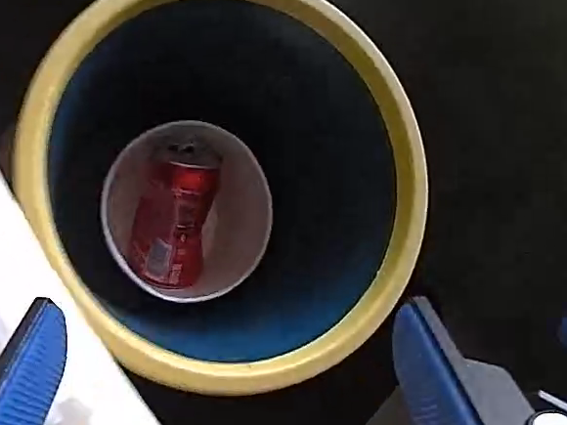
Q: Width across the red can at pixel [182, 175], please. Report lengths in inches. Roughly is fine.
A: 2in.
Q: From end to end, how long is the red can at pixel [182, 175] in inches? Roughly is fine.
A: 5in.
